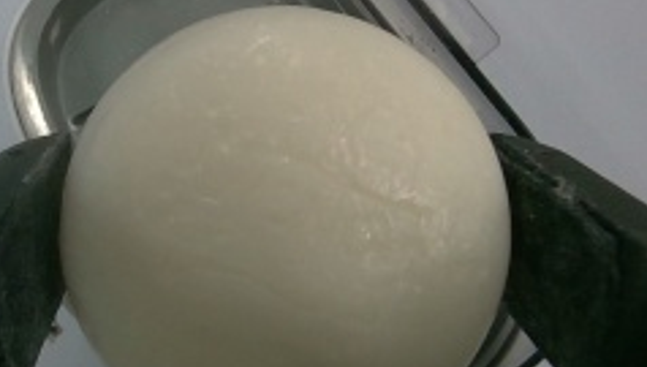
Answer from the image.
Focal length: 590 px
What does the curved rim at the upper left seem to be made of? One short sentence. It looks like shiny metal.
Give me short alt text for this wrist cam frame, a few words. Pale rounded object between dark gripper fingers
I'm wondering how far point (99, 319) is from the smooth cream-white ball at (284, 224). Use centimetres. 2.8 centimetres
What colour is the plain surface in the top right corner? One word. Grey
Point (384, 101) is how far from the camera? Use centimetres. 7.9 centimetres
